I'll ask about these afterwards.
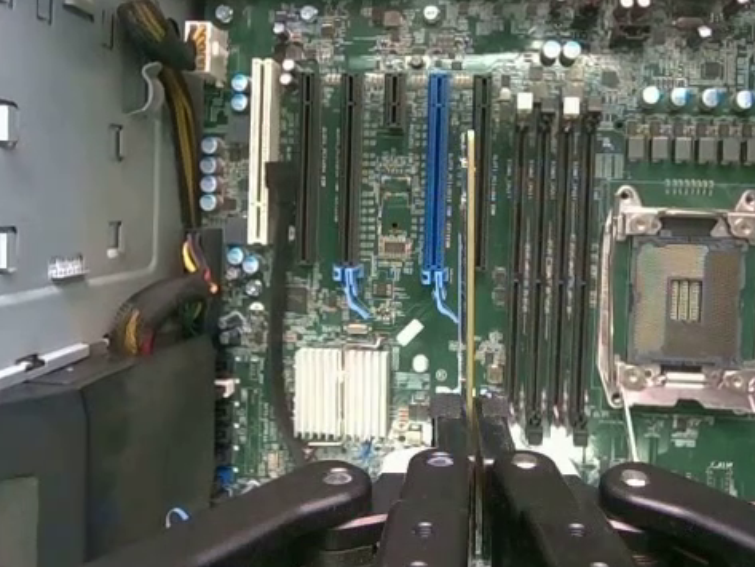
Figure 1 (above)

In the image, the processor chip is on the right.
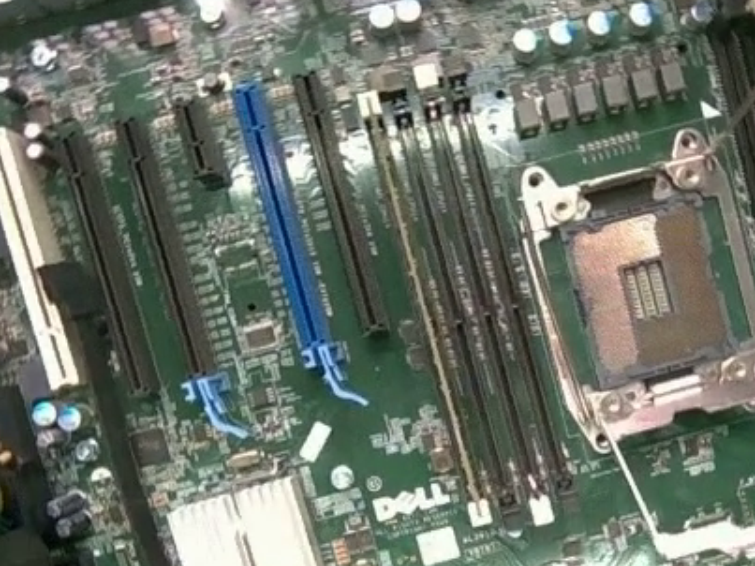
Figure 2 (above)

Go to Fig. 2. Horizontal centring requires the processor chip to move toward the left.
